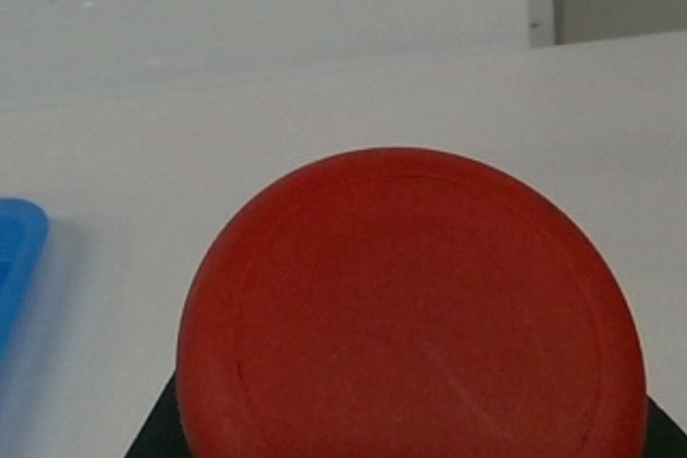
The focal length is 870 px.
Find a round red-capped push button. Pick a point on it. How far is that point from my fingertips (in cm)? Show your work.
Where the fingertips would meet: pixel (381, 318), depth ~ 10.0 cm
Round red-capped push button: pixel (409, 379), depth ~ 6.4 cm
Forward = object depth - fingertip depth = 6.4 - 10.0 = -3.6 cm
Right of the fingertips ~ -0.1 cm
Down from the fingertips ~ -0.4 cm
Distance = sqrt(forward**2 + right**2 + down**2) = sqrt((-3.6)**2 + (-0.1)**2 + (-0.4)**2) = 3.6 cm
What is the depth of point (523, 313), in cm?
6.7
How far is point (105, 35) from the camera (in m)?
0.646
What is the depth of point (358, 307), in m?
0.066
